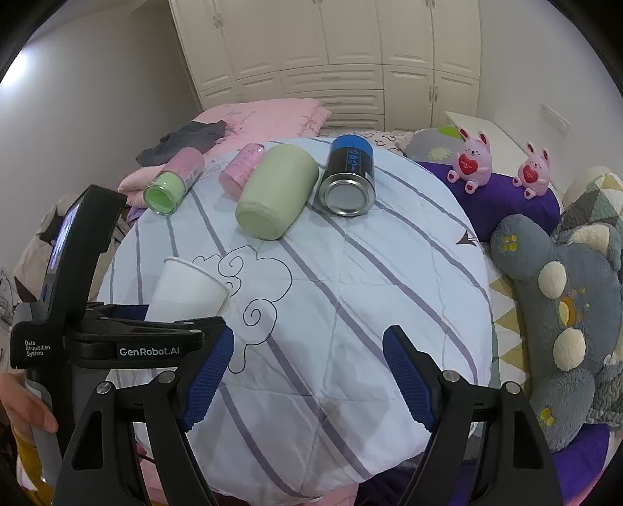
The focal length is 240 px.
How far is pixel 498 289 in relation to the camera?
520 millimetres

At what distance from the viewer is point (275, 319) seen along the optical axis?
0.219m

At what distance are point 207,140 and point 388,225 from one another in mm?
988

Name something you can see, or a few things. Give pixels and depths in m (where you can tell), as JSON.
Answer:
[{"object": "purple cushion", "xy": [502, 206], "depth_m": 0.492}, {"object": "grey plush", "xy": [565, 319]}]

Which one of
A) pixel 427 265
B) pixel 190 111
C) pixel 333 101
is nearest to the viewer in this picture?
pixel 427 265

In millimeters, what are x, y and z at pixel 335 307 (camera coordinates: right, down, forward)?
(25, 37, 217)

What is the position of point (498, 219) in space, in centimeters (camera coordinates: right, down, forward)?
(55.4, -13.7, 52.4)

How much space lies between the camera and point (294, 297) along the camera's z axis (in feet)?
0.758

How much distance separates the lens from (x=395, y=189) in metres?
0.305

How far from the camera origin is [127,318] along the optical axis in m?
0.169

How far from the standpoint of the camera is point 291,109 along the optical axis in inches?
45.53

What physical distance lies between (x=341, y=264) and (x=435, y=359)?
0.132 m

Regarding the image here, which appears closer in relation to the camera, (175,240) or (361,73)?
(175,240)

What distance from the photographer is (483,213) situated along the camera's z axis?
52.8cm

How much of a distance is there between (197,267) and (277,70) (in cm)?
203.6

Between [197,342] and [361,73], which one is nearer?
[197,342]

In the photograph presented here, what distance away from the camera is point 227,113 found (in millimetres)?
1205

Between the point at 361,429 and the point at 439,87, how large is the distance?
6.963ft
